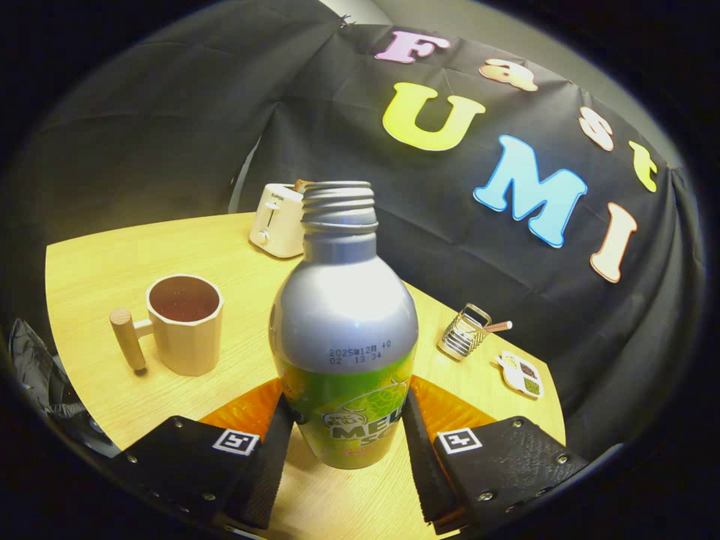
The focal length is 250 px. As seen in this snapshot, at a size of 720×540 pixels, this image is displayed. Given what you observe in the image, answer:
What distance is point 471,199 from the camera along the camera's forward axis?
0.656 meters

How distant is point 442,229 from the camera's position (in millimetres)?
715

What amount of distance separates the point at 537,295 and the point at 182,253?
0.985 m

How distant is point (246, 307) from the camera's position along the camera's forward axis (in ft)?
1.274

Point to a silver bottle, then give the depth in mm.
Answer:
(342, 330), 78 mm

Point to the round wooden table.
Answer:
[94,277]

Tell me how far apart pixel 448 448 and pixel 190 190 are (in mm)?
1156

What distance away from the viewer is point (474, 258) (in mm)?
688

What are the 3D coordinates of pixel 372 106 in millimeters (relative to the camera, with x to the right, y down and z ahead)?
(54, -685, 700)

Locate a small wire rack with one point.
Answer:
(463, 332)

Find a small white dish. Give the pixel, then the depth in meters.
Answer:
[520, 373], 0.438 meters

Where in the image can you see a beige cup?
(184, 322)

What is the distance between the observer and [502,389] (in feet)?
1.286

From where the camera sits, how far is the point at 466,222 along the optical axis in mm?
679

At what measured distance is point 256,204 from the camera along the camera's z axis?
3.287 feet

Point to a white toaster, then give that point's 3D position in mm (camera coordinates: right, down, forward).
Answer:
(278, 219), at (-195, -142, 560)

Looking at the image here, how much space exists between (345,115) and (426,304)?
32.06 inches

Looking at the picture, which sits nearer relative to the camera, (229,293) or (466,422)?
(466,422)

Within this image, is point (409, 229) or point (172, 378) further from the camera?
point (409, 229)

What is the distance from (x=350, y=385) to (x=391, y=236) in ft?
2.414

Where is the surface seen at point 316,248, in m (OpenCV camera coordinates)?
(-0.015, -0.009, 0.087)

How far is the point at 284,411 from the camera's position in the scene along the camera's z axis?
10.2 centimetres

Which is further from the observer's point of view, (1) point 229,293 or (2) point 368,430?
(1) point 229,293
